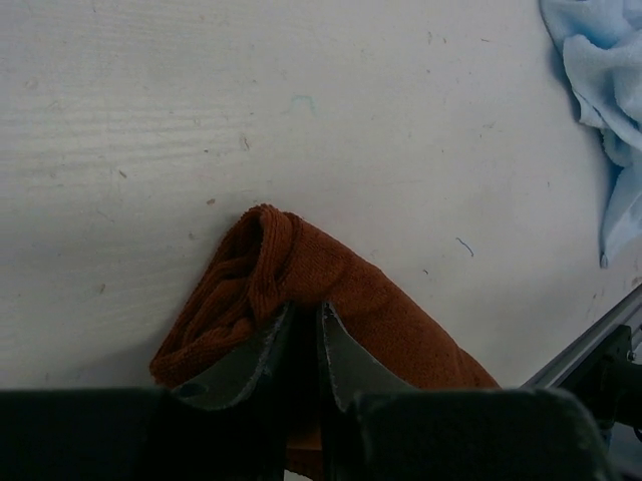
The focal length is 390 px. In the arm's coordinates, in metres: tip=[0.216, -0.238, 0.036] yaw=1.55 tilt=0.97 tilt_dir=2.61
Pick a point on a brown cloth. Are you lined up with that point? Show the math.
Brown cloth: at (273, 260)
Going straight down, the gripper lands at: (305, 308)
Offset right in the image ≈ -0.012 m
Offset up in the image ≈ 0.018 m
Image right, in the arm's axes = (cos(yaw), sin(yaw)) = (cos(1.55), sin(1.55)) = (0.021, 1.000)
Image up, in the arm's axes = (-sin(yaw), cos(yaw)) = (-1.000, 0.021)
Move = offset right · image right + offset up · image up = -0.012 · (0.021, 1.000) + 0.018 · (-1.000, 0.021) = (-0.018, -0.012) m
Goal = tip + move = (0.216, -0.238) + (-0.018, -0.012) = (0.198, -0.250) m
Length of the move = √((-0.018)² + (-0.012)²) = 0.022 m
Lined up (within 0.02 m)? 0.022 ≥ 0.02, so no
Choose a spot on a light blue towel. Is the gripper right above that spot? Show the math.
Light blue towel: at (596, 34)
Going straight down, the gripper lands at: (305, 308)
Offset right in the image ≈ 0.282 m
Offset up in the image ≈ 0.189 m
Image right, in the arm's axes = (cos(yaw), sin(yaw)) = (cos(1.55), sin(1.55)) = (0.021, 1.000)
Image up, in the arm's axes = (-sin(yaw), cos(yaw)) = (-1.000, 0.021)
Move = offset right · image right + offset up · image up = 0.282 · (0.021, 1.000) + 0.189 · (-1.000, 0.021) = (-0.183, 0.286) m
Goal = tip + move = (0.216, -0.238) + (-0.183, 0.286) = (0.033, 0.048) m
Length of the move = √((-0.183)² + 0.286²) = 0.340 m
Lined up (within 0.02 m)? 0.340 ≥ 0.02, so no
